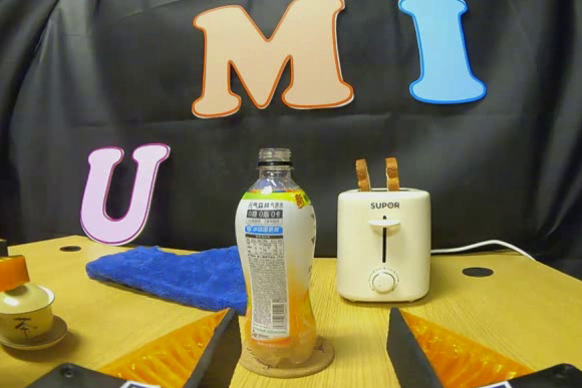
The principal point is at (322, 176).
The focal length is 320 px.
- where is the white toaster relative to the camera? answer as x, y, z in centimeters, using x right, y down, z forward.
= (8.1, 5.8, 39.8)
